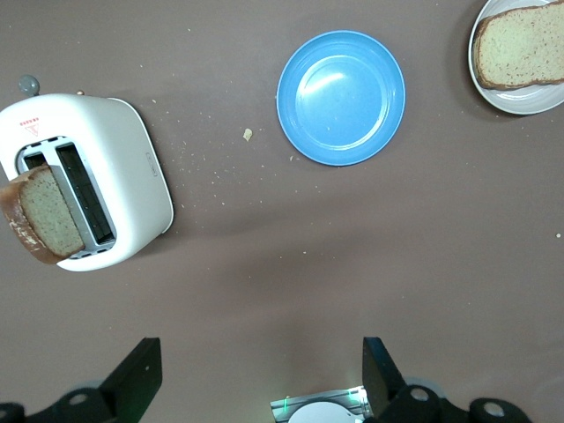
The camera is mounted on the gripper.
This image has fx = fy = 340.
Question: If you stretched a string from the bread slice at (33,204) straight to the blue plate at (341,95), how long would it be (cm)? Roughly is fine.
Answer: 44cm

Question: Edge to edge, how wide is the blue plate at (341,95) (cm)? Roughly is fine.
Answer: Roughly 20cm.

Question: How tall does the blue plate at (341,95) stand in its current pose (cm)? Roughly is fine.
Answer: Its top is 2cm up.

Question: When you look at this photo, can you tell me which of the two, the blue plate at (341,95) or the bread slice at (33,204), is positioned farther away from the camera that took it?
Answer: The more distant is the blue plate.

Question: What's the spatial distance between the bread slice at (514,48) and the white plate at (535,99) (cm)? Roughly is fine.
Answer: 9cm

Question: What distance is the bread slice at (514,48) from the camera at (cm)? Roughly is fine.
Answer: It's about 51cm away.

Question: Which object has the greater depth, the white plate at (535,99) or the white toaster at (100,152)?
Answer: The white plate is further away.

